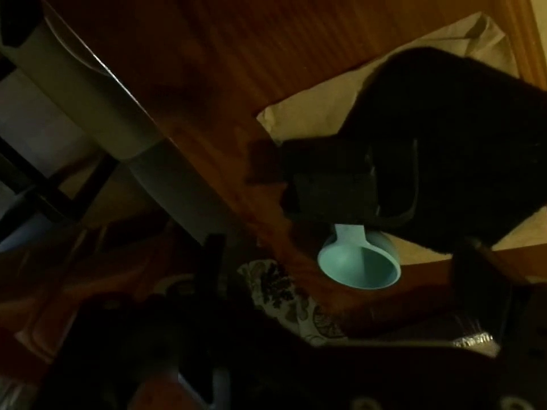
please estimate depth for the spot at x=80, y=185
Around 208.4 centimeters.
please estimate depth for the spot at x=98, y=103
Around 113.6 centimeters.
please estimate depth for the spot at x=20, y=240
Around 172.8 centimeters.
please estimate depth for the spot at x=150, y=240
Around 184.0 centimeters.
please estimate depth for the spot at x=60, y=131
Around 185.8 centimeters.
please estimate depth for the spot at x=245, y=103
Around 31.2 centimeters.
